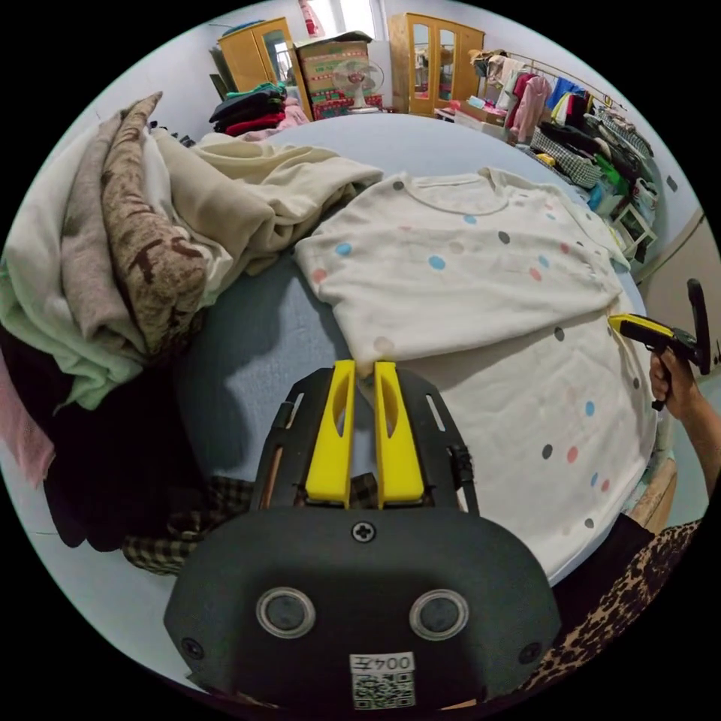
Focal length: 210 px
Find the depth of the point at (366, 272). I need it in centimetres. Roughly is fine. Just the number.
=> 22
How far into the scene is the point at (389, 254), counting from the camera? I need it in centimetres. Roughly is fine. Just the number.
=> 23
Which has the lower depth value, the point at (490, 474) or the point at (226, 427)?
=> point at (490, 474)
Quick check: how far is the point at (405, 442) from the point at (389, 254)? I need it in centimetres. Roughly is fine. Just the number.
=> 23
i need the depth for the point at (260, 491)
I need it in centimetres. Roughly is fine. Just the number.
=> 6
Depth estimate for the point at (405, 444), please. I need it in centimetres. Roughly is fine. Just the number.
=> 8
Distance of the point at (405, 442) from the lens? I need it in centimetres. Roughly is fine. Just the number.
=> 8
